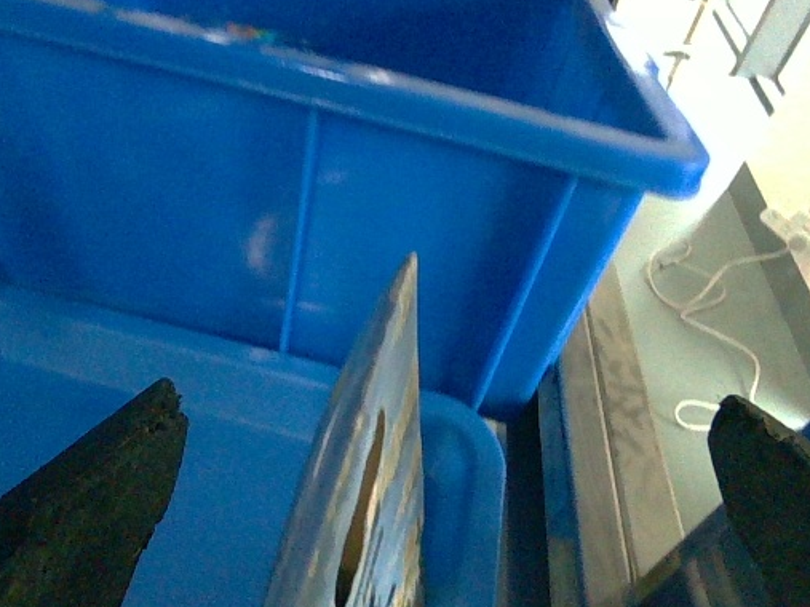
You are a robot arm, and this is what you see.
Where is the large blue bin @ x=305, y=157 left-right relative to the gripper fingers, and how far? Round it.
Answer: Left: 4 cm
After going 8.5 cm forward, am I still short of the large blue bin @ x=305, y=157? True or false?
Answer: True
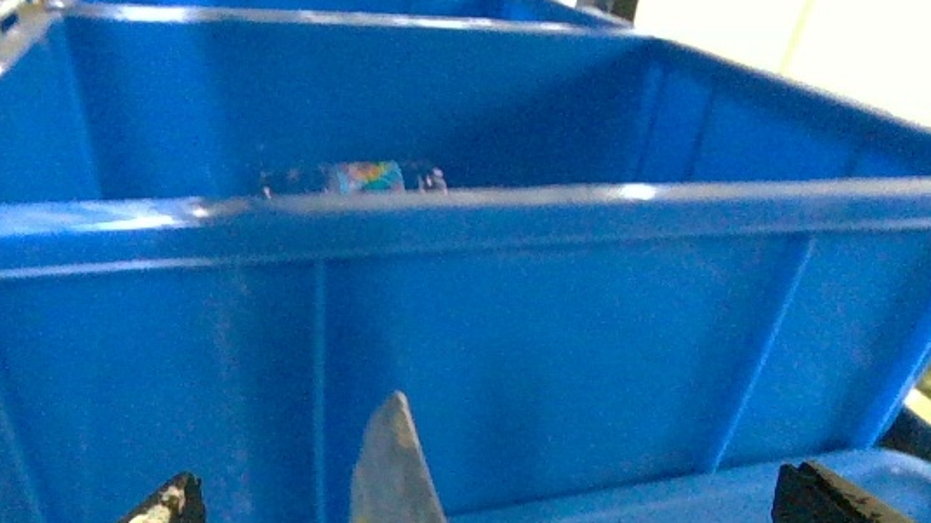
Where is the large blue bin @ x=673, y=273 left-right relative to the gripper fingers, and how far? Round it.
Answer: Right: 8 cm
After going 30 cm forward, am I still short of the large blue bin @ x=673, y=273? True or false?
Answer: False
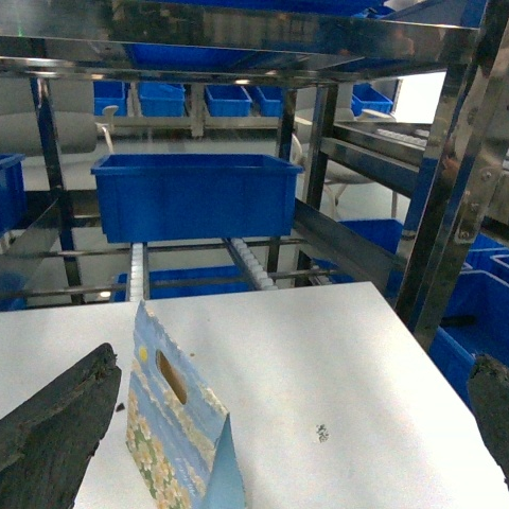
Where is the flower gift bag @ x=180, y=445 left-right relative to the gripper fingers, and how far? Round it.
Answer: Left: 6 cm
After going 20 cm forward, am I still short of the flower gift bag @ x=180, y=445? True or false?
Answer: False
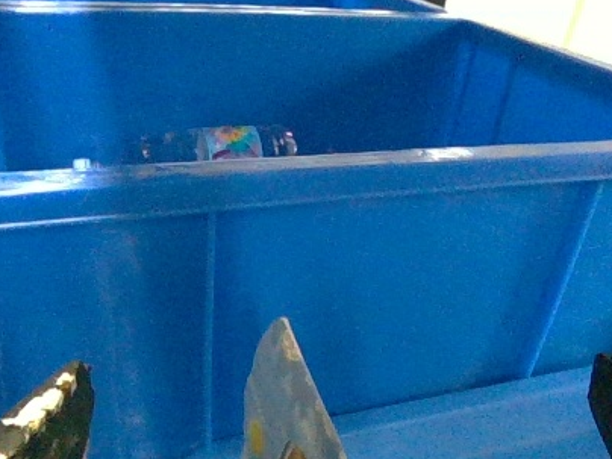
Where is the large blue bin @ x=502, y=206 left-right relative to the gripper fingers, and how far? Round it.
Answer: Right: 9 cm
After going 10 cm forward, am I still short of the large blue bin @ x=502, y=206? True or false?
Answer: True
